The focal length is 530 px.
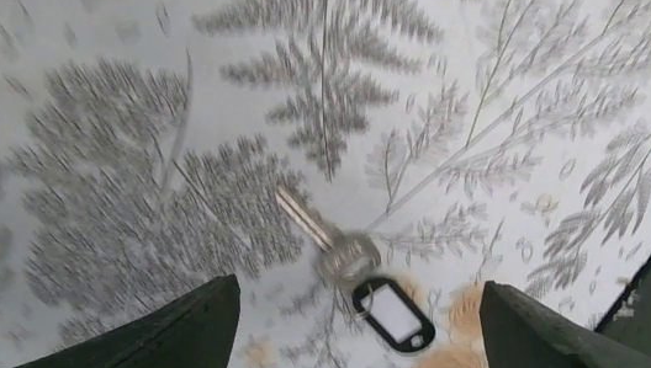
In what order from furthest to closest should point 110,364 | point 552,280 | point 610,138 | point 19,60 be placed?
1. point 552,280
2. point 610,138
3. point 19,60
4. point 110,364

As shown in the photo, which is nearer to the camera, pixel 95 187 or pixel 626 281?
pixel 95 187

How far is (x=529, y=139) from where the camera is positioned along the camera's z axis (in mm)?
203

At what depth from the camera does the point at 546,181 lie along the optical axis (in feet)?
0.69

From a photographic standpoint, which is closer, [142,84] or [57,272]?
[142,84]

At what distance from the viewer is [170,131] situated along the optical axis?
194mm

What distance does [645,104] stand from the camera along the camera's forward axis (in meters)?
0.20

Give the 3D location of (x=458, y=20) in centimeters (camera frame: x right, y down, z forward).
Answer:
(4.6, -5.6, 18.4)

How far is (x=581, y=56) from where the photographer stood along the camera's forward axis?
0.627ft

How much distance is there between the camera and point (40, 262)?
0.21 meters

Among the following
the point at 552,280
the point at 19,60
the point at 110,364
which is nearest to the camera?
the point at 110,364

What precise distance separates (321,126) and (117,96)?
70 mm

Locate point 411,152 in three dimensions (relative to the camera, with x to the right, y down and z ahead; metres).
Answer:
(0.033, -0.012, 0.202)

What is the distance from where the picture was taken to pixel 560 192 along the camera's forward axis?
212 mm

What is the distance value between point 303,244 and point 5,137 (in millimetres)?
112

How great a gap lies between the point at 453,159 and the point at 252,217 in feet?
0.27

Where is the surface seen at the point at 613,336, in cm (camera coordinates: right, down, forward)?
(14.1, 7.4, 24.3)

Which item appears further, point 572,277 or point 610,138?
point 572,277

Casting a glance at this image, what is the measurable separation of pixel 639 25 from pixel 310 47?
119 millimetres

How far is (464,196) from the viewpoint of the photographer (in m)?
0.21

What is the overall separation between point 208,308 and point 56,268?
118mm

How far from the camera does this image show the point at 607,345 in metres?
0.09
